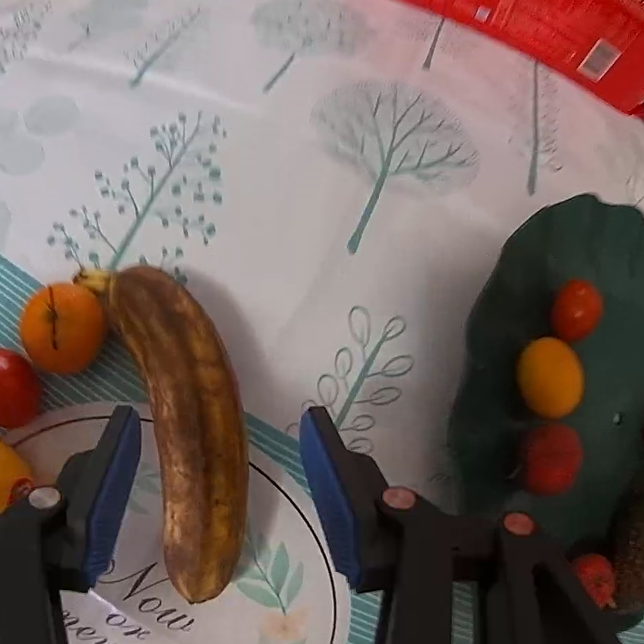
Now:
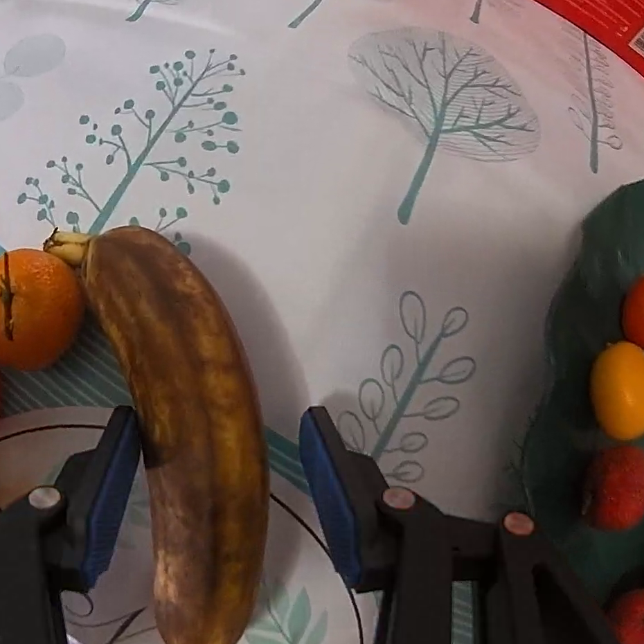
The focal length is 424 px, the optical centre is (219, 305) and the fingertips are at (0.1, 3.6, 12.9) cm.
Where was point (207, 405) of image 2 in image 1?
[199, 390]
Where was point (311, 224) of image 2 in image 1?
[280, 257]
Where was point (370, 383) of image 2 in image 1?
[326, 377]
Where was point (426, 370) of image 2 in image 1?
[371, 367]
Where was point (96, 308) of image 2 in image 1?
[117, 326]
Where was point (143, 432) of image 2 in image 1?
[154, 413]
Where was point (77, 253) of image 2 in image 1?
[101, 286]
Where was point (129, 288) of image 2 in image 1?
[142, 311]
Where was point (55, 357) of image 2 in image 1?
[85, 365]
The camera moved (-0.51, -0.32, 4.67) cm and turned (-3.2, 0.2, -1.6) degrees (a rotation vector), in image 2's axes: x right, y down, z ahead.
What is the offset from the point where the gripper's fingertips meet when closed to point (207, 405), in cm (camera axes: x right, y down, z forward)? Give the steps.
In image 1: (199, 390)
Lens distortion: small
With the camera's turn undone = (199, 390) rotated by (3.2, -0.2, 1.6) degrees = (196, 365)
Parallax in y = 365 - 405 = -40 px
Pixels from centre = 365 - 305 = 60 px
Depth = (focal length * move down - pixels from centre * move ahead) / parallax = (424 * (-0.32) - 60 * 4.67) / (-40) = (-135.68 - 280.2) / (-40) = -415.88 / (-40) = 10.4 cm
Right of the camera = (x - centre x) * depth / focal length = (207 - 219) * 10.4 / 424 = -0.3 cm
Down from the camera = (y - centre y) * depth / focal length = (405 - 305) * 10.4 / 424 = 2.5 cm
Offset = (right, down, depth) - fingertips = (-0.3, 2.5, 10.4) - (0.1, 3.6, 12.9) = (-0.4, -1.1, -2.5) cm
Would the fingertips close on that exact spot? maybe
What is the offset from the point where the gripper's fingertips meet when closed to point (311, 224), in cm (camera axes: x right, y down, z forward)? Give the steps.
In image 1: (280, 257)
Lens distortion: too large to triangulate
Depth ~ 14.8 cm
Right of the camera = (x - centre x) * depth / focal length = (311 - 219) * 14.8 / 424 = 3.2 cm
Down from the camera = (y - centre y) * depth / focal length = (224 - 305) * 14.8 / 424 = -2.8 cm
Offset = (right, down, depth) - fingertips = (3.2, -2.8, 14.8) - (0.1, 3.6, 12.9) = (3.1, -6.4, 1.9) cm
Would the fingertips close on that exact spot? no
